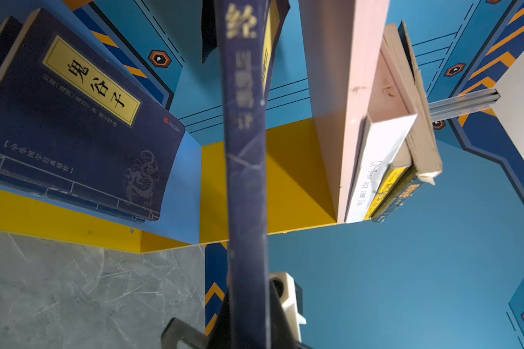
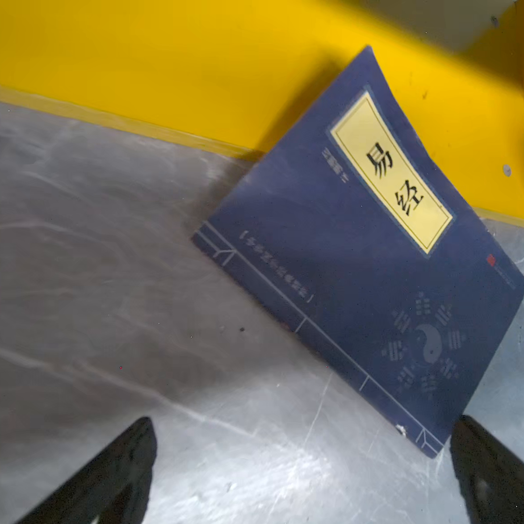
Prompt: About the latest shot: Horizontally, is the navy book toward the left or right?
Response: right

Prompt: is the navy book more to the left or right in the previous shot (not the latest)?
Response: left

